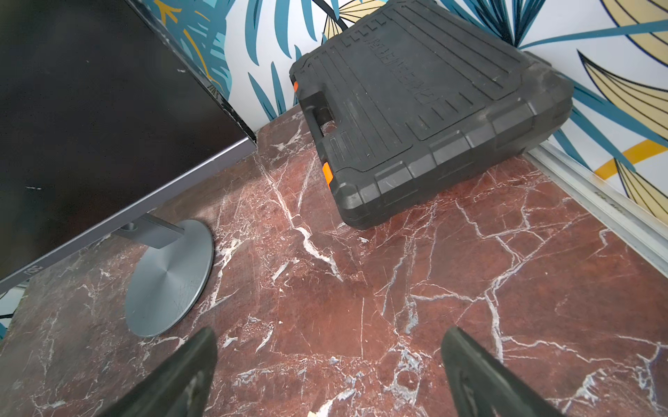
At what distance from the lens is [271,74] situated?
512 millimetres

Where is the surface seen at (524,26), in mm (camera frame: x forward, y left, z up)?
(289, -243, 206)

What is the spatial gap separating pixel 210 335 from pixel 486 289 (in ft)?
0.87

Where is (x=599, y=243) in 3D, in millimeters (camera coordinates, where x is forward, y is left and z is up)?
(229, -266, -36)

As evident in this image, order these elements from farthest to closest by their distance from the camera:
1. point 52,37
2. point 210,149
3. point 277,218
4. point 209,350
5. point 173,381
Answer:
point 277,218 > point 210,149 > point 52,37 > point 209,350 > point 173,381

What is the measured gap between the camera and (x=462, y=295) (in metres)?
0.25

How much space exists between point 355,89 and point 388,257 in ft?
0.78

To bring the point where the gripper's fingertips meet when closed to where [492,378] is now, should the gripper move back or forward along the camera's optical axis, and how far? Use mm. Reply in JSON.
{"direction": "back", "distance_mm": 27}

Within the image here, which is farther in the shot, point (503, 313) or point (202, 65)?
point (202, 65)

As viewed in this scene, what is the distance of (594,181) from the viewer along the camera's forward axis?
0.954 feet

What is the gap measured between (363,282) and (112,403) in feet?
1.41

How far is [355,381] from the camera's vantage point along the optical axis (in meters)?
0.26

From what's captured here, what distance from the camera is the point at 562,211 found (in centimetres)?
25.2

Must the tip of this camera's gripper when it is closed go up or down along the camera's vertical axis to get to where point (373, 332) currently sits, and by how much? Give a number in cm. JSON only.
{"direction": "down", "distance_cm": 8.6}

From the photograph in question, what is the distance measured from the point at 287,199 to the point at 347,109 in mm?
174

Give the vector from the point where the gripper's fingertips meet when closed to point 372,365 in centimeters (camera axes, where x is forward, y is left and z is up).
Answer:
(16.0, -4.7, -11.3)

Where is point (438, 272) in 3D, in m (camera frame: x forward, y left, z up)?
(0.272, -0.128, -0.073)

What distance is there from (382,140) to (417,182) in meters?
0.07

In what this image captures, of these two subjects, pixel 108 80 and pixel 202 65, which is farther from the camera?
pixel 202 65

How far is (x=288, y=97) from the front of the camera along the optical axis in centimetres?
55.7

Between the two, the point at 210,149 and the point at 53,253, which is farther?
the point at 53,253

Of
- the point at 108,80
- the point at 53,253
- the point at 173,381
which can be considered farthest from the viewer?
the point at 53,253

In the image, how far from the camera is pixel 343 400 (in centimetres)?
25.1

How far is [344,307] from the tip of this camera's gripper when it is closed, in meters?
0.21

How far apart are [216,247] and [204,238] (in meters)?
0.03

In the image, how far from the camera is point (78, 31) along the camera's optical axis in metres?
0.14

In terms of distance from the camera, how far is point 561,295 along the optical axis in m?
0.22
